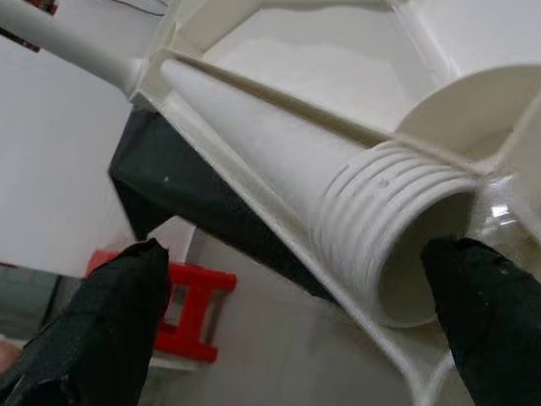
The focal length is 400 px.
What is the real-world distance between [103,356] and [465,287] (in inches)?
2.74

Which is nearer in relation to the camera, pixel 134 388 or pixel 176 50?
pixel 134 388

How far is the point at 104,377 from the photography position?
2.61 inches

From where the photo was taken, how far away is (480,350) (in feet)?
0.25

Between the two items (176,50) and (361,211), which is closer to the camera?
(361,211)

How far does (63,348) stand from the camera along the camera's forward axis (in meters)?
0.06

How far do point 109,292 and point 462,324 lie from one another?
71mm

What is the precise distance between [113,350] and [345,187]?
2.65 inches

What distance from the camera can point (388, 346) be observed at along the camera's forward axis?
0.352ft

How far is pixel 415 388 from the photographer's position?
101 millimetres

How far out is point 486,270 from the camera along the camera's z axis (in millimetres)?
80

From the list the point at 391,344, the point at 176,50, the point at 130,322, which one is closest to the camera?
the point at 130,322

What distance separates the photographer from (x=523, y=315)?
67mm

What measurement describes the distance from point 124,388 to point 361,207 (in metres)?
0.07

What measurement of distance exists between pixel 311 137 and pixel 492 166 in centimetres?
6.3

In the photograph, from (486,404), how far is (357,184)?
0.05 m

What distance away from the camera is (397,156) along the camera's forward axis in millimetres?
103

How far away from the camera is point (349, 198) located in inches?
4.09

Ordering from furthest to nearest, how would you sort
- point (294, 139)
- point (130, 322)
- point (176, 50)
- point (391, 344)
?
1. point (176, 50)
2. point (294, 139)
3. point (391, 344)
4. point (130, 322)

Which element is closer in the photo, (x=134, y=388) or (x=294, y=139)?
(x=134, y=388)

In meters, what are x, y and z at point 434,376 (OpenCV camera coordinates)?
(0.041, 0.043, 0.100)

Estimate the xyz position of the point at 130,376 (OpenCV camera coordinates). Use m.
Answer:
(-0.027, 0.034, 0.076)

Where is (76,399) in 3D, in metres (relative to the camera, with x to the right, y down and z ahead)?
(-0.029, 0.030, 0.059)
